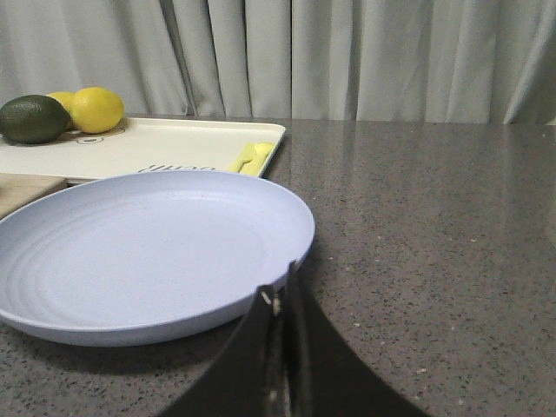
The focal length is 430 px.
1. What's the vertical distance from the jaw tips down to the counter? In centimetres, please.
9.2 cm
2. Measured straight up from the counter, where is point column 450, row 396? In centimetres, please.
0.0 cm
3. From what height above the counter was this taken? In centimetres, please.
16.7 cm
